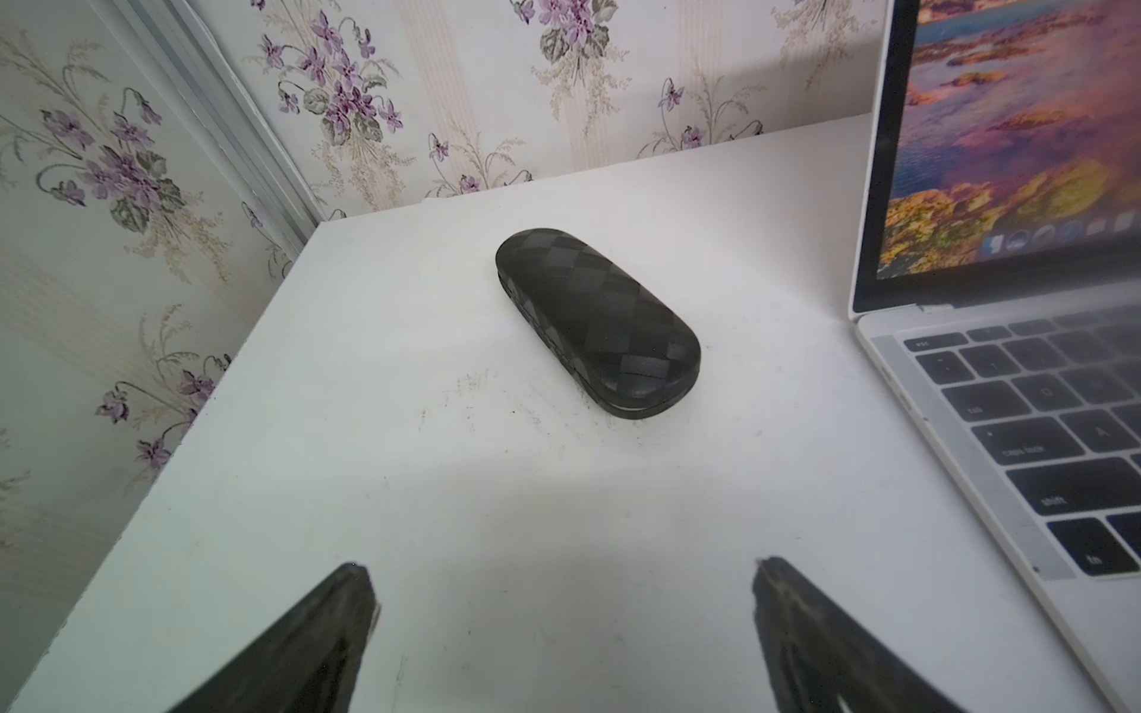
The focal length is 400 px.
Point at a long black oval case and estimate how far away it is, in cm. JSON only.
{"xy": [620, 340], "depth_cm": 20.0}
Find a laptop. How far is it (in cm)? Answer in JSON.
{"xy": [996, 286], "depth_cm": 20.5}
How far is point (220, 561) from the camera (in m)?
0.21
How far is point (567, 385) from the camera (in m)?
0.23
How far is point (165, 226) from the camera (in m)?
0.32
